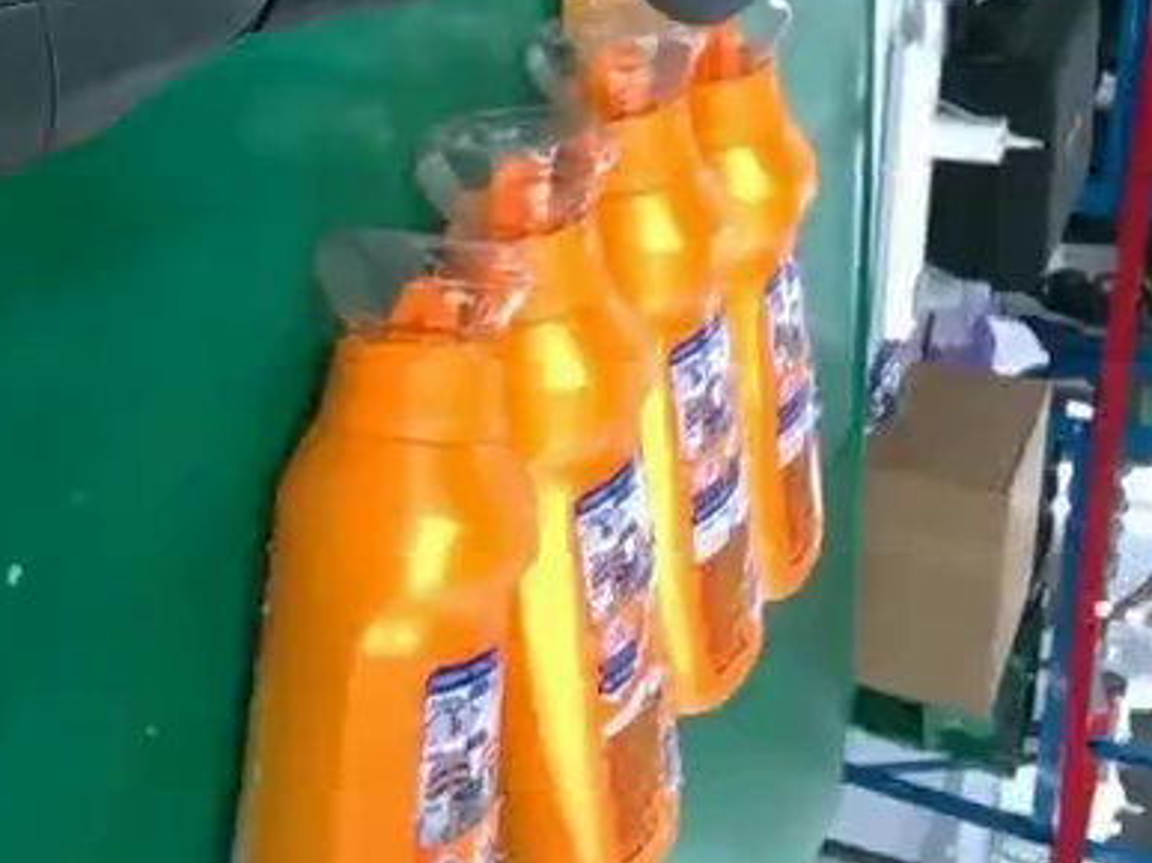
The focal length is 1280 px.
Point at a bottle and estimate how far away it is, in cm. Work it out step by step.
Position in the image: (403, 495)
Endpoints: (265, 602), (507, 628)
Size in the image = √((507 − 265)² + (628 − 602)²) = 243 px
Actual size ≈ 7.1 cm
Depth = focal length × actual size / size in the image = 1280 × 7.1 / 243 = 37.4 cm
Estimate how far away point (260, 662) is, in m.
0.378
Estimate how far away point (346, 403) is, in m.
0.373
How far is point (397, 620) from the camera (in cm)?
35.3
